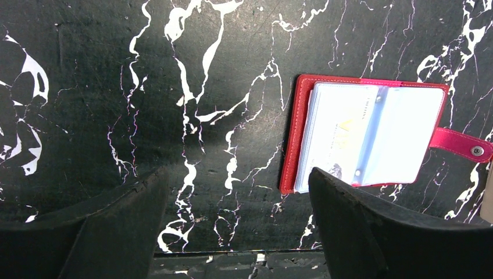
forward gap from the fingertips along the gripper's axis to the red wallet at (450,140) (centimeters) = 7.7
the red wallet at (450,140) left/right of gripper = right
